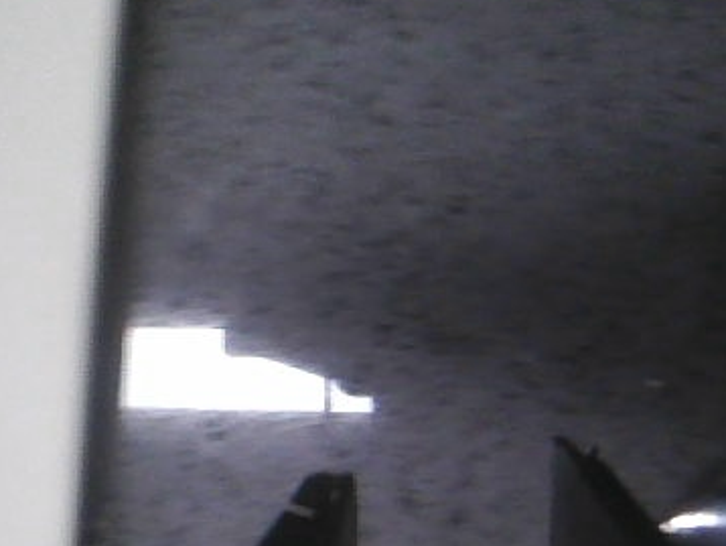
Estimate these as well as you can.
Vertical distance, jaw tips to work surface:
4.1 inches
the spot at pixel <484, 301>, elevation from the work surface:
0.0 inches
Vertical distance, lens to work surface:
8.5 inches
